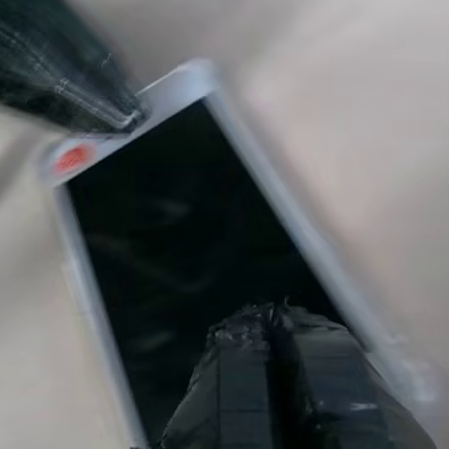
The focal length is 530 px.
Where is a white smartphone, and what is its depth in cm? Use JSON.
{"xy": [165, 247], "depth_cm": 13.4}
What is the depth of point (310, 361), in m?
0.070
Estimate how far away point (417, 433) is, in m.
0.064
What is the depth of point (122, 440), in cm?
11.6
